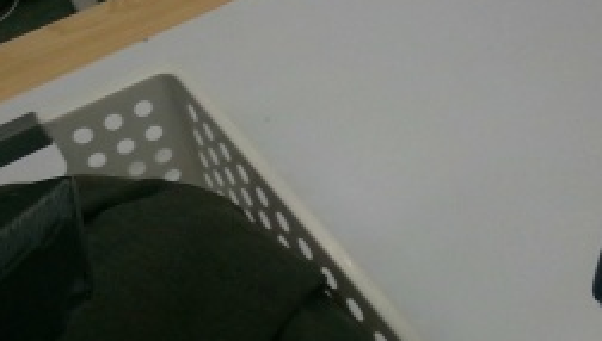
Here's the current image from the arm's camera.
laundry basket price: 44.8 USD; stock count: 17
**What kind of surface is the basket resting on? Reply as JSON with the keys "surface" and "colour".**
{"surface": "smooth flat surface", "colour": "white"}

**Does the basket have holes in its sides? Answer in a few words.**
Yes, rows of holes.

**Which one's further back, the spot at pixel [87, 110] or the basket wall at [278, 199]?**
The spot at pixel [87, 110]

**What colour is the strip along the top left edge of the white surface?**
The strip is a light wood brown.

**which is deeper the spot at pixel [304, 230] or the spot at pixel [218, 77]**
The spot at pixel [218, 77]

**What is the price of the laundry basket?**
The laundry basket costs 44.8 USD.

